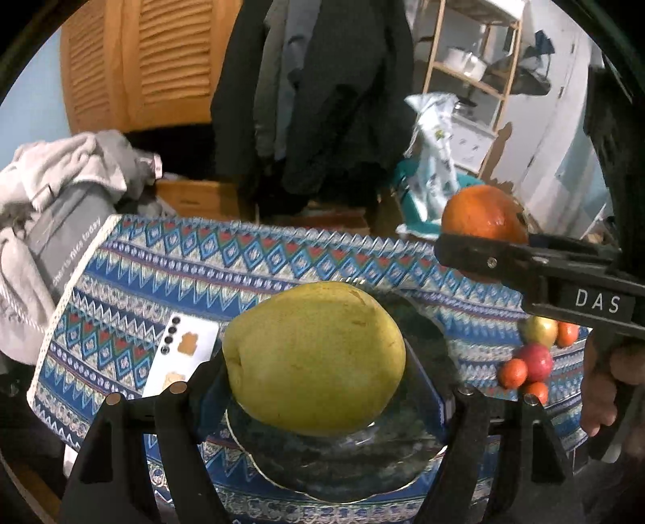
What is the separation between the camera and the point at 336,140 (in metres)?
0.503

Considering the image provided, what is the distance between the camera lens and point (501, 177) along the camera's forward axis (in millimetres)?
1415

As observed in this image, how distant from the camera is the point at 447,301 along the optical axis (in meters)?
0.335

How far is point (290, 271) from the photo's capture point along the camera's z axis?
0.349 meters

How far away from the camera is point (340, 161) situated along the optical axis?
58.9cm

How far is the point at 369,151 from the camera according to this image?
55.1 cm

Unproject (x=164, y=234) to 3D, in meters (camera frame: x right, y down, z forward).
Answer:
(-0.251, -0.060, 0.337)

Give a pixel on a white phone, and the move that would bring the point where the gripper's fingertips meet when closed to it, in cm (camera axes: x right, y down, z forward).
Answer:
(182, 355), offset (-16.7, 6.6, 12.2)

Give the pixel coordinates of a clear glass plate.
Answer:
(343,464)

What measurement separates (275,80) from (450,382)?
0.537 m

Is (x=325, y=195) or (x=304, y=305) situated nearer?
(x=304, y=305)

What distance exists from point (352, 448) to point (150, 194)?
0.888m

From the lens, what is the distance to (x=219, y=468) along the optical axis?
178 millimetres

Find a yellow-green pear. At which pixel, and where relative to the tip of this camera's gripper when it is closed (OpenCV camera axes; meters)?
[315, 359], offset (-0.001, -0.010, -0.062)

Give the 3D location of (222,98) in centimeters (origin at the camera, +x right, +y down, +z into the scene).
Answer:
(-21.8, -38.5, 41.7)

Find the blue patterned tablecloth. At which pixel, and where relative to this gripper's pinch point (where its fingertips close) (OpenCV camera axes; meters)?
(202,262), offset (-0.174, -0.049, 0.203)

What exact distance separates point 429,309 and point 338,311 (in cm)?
28.6

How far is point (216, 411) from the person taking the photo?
0.071m

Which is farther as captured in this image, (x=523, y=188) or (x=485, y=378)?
(x=523, y=188)

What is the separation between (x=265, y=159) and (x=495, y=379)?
63.3 centimetres

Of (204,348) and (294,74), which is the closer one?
(204,348)
